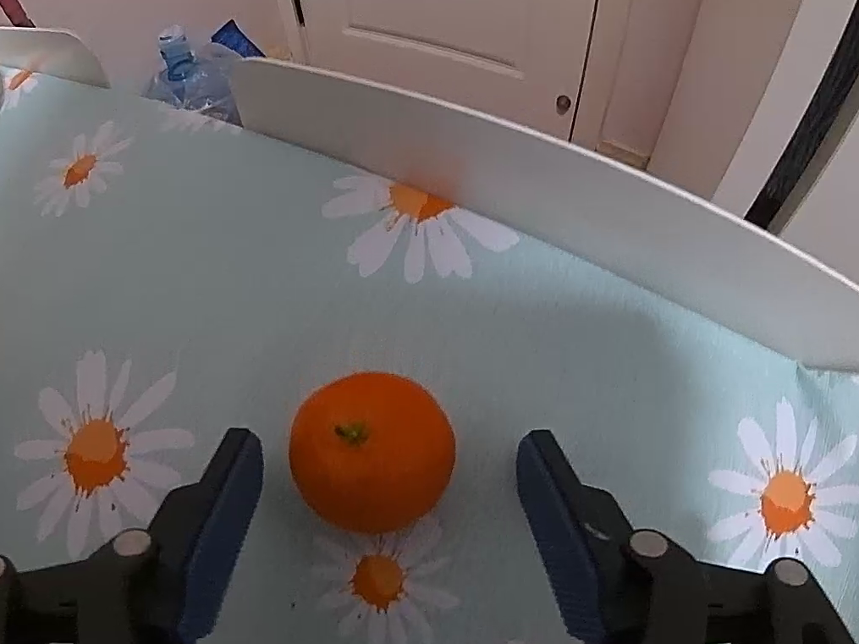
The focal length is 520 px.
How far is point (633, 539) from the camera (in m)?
0.074
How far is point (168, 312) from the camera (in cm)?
15.3
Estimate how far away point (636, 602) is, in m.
0.064
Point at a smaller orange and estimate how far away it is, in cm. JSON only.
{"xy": [372, 441], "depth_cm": 9.9}
